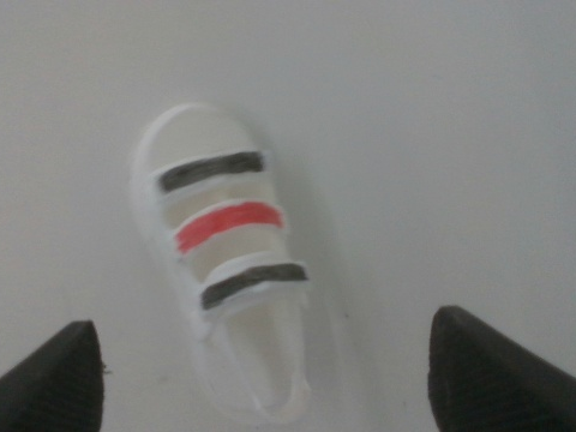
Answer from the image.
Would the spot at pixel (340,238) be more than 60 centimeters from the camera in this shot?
No
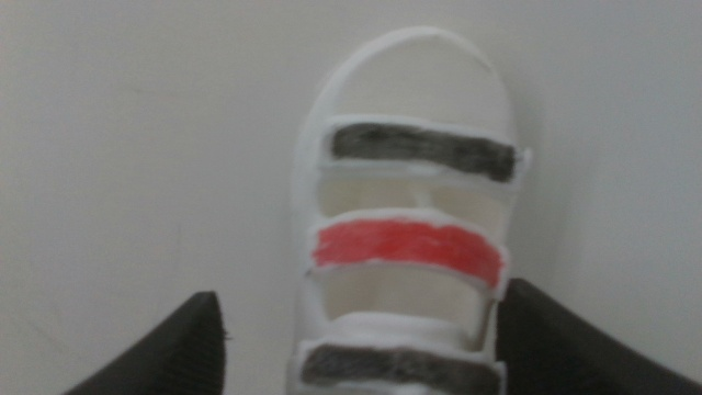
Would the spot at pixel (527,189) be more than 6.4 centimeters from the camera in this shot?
Yes
